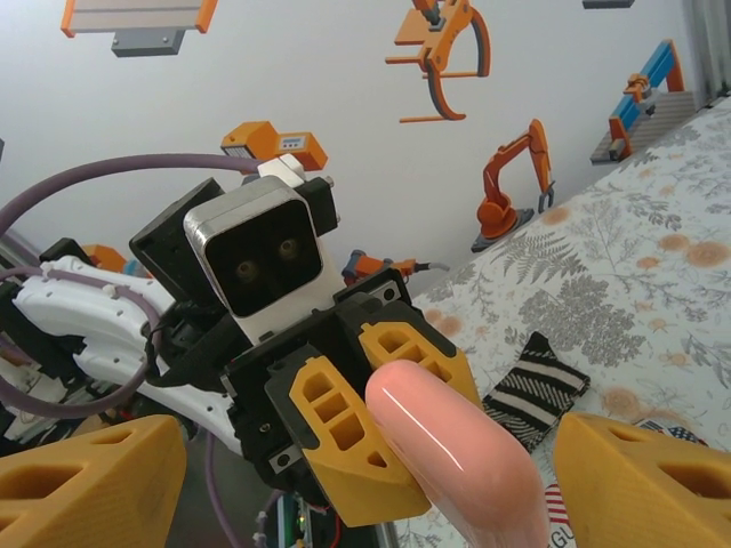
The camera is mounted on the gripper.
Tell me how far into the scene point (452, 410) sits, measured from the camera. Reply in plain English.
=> It's 11.8 centimeters away.
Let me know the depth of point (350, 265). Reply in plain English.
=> Roughly 75.5 centimeters from the viewpoint.
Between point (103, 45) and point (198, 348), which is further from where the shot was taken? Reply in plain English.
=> Point (103, 45) is deeper.
